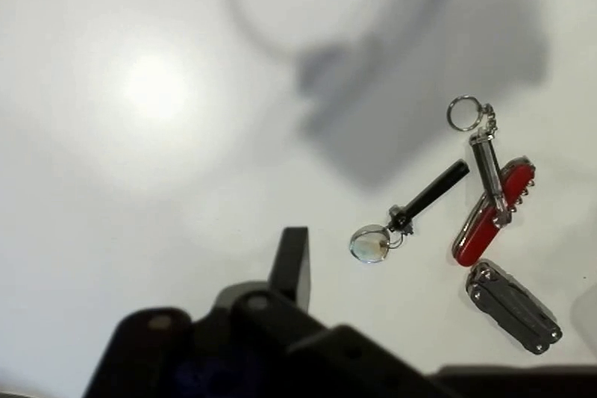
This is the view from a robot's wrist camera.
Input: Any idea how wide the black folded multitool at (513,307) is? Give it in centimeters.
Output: Just about 3.5 cm.
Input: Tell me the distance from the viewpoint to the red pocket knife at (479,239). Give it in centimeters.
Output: The red pocket knife at (479,239) sits about 41.9 cm away.
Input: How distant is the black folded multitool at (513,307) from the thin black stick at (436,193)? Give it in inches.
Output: Somewhere around 4.4 in.
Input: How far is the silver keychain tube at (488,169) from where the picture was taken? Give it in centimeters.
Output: It's roughly 40.3 cm from the lens.
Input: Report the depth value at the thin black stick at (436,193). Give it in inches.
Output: About 16.2 in from the camera.
